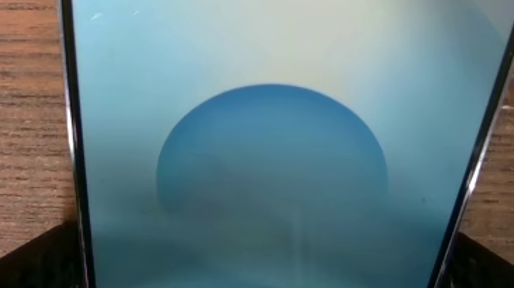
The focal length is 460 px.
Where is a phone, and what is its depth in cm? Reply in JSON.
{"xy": [292, 38], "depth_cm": 6.9}
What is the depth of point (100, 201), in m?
0.08
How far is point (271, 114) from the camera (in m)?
0.07
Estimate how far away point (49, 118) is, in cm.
8.5
